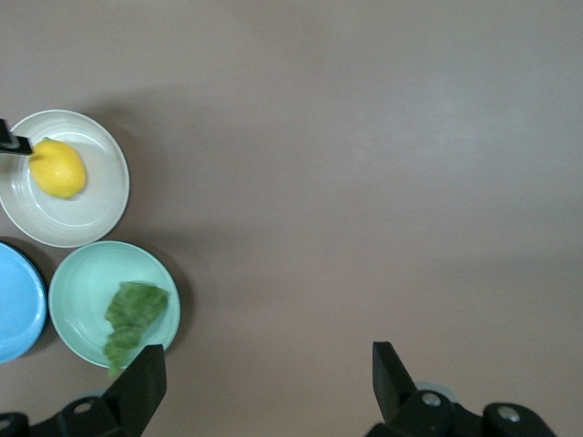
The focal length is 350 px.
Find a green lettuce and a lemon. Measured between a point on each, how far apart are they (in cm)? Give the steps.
Green lettuce: pixel (137, 305), depth ≈ 51.2 cm
Lemon: pixel (56, 164), depth ≈ 46.9 cm
Difference across the image ≈ 21.9 cm
Depth difference = 51.2 - 46.9 = 4.3 cm
Total distance = √(difference across the image² + depth difference²) = √(21.9² + 4.3²) = 22.3 cm
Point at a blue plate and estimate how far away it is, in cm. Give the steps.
Position in the image: (23, 295)
Edges: (23, 255), (23, 353)
Apparent size = 353 - 255 = 98 px
True size ≈ 14.8 cm
Distance from the camera = focal length × true size / apparent size = 350 × 14.8 / 98 = 52.9 cm
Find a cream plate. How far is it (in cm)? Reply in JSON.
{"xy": [74, 222], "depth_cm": 51.6}
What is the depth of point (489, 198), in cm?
49.2
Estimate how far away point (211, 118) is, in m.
0.49
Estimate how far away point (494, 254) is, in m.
0.50
